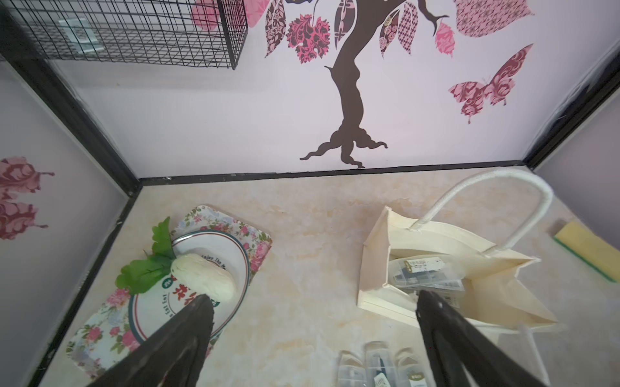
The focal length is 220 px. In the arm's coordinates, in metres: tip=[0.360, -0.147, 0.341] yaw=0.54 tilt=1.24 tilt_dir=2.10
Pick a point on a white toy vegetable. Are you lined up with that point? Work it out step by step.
White toy vegetable: at (197, 273)
Where the gripper would land if it went straight down: (304, 380)
Offset right in the image ≈ -0.186 m
Offset up in the image ≈ 0.125 m
Image right, in the arm's axes = (cos(yaw), sin(yaw)) = (cos(0.54), sin(0.54)) = (0.858, 0.514)
Image up, in the arm's axes = (-sin(yaw), cos(yaw)) = (-0.514, 0.858)
Move = offset right × image right + offset up × image up = -0.186 × (0.858, 0.514) + 0.125 × (-0.514, 0.858) = (-0.224, 0.012) m
Target = tip + move = (0.360, -0.147) + (-0.224, 0.012) = (0.136, -0.135) m
Length of the move = √((-0.224)² + 0.012²) = 0.224 m
Lined up (within 0.02 m)? 0.224 ≥ 0.02, so no
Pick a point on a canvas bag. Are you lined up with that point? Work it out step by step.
Canvas bag: at (498, 304)
Where the gripper would land if it went straight down: (304, 380)
Offset right in the image ≈ 0.294 m
Offset up in the image ≈ 0.079 m
Image right, in the arm's axes = (cos(yaw), sin(yaw)) = (cos(0.54), sin(0.54)) = (0.858, 0.514)
Image up, in the arm's axes = (-sin(yaw), cos(yaw)) = (-0.514, 0.858)
Move = offset right × image right + offset up × image up = 0.294 × (0.858, 0.514) + 0.079 × (-0.514, 0.858) = (0.212, 0.219) m
Target = tip + move = (0.360, -0.147) + (0.212, 0.219) = (0.572, 0.072) m
Length of the move = √(0.212² + 0.219²) = 0.305 m
Lined up (within 0.02 m)? 0.305 ≥ 0.02, so no
